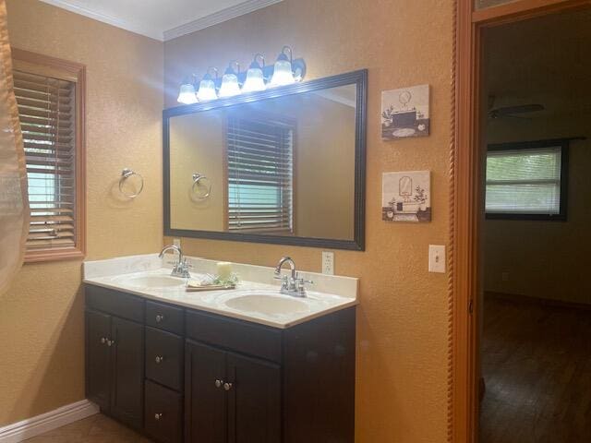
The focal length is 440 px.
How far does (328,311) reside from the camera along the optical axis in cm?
197

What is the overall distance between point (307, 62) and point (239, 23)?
2.02ft

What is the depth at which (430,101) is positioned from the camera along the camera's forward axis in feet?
6.39

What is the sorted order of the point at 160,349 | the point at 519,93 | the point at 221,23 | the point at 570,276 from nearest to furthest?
the point at 160,349
the point at 221,23
the point at 519,93
the point at 570,276

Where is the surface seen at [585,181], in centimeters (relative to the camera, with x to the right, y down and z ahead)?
(346, -48, 527)

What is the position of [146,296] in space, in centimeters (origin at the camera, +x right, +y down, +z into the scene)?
(-79, 40, 234)

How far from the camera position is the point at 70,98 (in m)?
2.67

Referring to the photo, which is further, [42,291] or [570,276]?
[570,276]

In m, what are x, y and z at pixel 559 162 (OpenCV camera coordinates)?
(3.23, -0.72, 5.42)

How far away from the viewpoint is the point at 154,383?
233 centimetres

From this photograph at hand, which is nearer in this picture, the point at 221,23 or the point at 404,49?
the point at 404,49

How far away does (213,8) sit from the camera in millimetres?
2689

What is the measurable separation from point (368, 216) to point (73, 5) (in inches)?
84.2

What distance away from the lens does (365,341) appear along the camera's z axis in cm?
215

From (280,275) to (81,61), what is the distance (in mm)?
1774

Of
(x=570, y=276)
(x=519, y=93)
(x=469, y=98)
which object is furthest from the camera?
(x=570, y=276)

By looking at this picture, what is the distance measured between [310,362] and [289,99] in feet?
4.58

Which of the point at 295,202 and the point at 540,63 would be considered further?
the point at 540,63

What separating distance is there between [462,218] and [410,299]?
437 millimetres

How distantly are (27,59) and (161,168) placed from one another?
3.33 feet

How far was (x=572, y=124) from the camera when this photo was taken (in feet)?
17.4

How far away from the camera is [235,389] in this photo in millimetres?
1915

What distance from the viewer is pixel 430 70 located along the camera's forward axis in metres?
1.95
